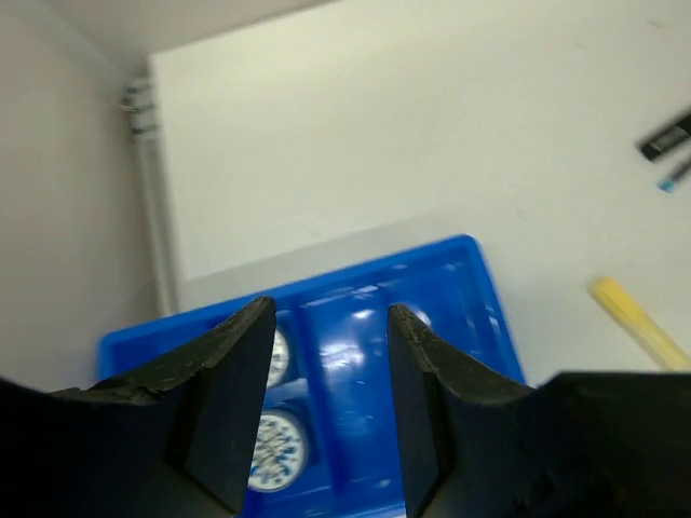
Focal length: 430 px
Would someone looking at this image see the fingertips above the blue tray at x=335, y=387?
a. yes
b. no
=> a
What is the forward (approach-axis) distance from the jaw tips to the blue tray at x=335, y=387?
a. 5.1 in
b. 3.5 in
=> b
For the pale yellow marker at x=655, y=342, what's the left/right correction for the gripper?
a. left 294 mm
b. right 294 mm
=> b
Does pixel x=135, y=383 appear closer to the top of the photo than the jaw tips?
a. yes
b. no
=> b
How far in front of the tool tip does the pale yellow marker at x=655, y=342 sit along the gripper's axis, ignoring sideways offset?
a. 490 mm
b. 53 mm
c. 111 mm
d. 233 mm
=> c
